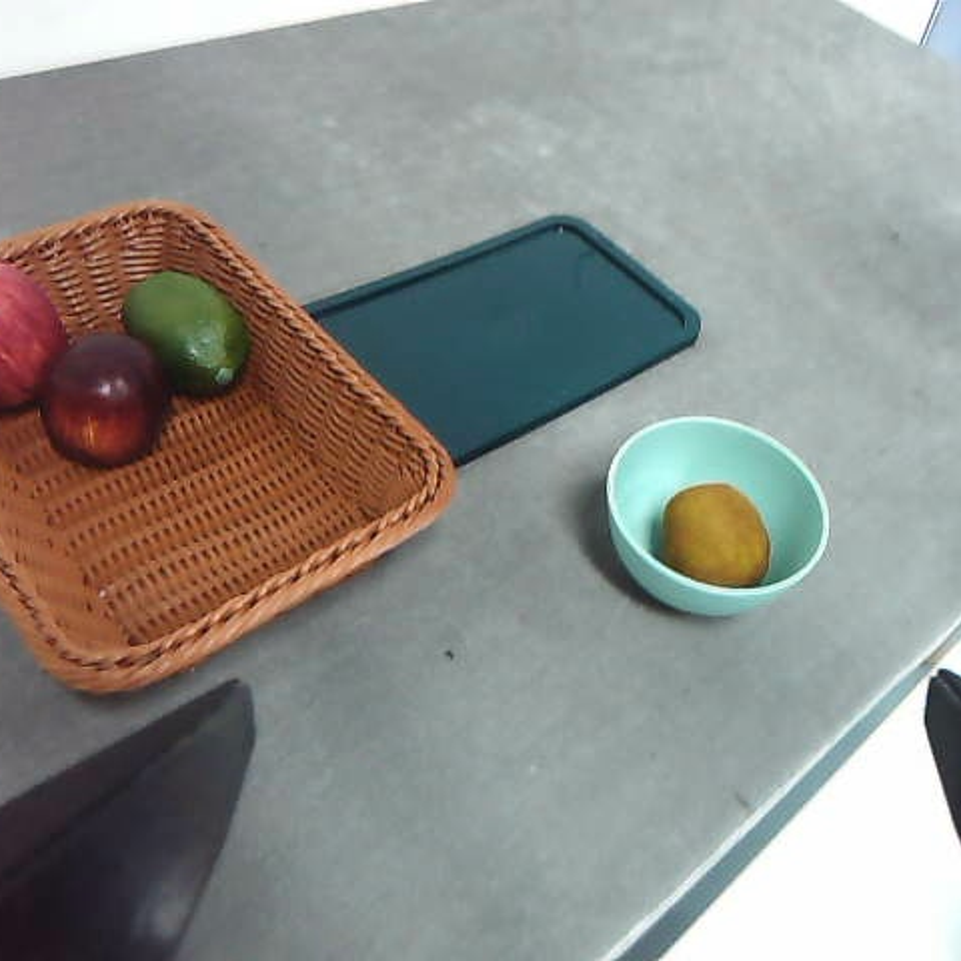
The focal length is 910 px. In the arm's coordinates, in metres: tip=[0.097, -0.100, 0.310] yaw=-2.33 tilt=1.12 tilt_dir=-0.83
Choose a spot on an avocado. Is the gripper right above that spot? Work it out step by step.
Avocado: pixel (189, 331)
Where the gripper would land: below the picture
Gap right in the picture ≈ -0.189 m
Gap up in the picture ≈ 0.335 m
Picture right, in the arm's axes = (cos(yaw), sin(yaw)) = (cos(-2.33), sin(-2.33)) = (-0.688, -0.725)
Picture up, in the arm's axes = (-sin(yaw), cos(yaw)) = (0.725, -0.688)
Move = gap right * picture right + gap up * picture up = -0.189 * (-0.688, -0.725) + 0.335 * (0.725, -0.688) = (0.373, -0.093) m
Goal = tip + move = (0.097, -0.100) + (0.373, -0.093) = (0.470, -0.193) m
Length of the move = sqrt(0.373^2 + (-0.093)^2) = 0.384 m
Lined up (within 0.02 m)? 0.384 >= 0.02, so no
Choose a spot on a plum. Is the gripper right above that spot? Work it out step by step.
Plum: pixel (105, 397)
Where the gripper would land: below the picture
Gap right in the picture ≈ -0.212 m
Gap up in the picture ≈ 0.279 m
Picture right, in the arm's axes = (cos(yaw), sin(yaw)) = (cos(-2.33), sin(-2.33)) = (-0.688, -0.725)
Picture up, in the arm's axes = (-sin(yaw), cos(yaw)) = (0.725, -0.688)
Move = gap right * picture right + gap up * picture up = -0.212 * (-0.688, -0.725) + 0.279 * (0.725, -0.688) = (0.348, -0.038) m
Goal = tip + move = (0.097, -0.100) + (0.348, -0.038) = (0.445, -0.138) m
Length of the move = sqrt(0.348^2 + (-0.038)^2) = 0.350 m
Lined up (within 0.02 m)? 0.350 >= 0.02, so no
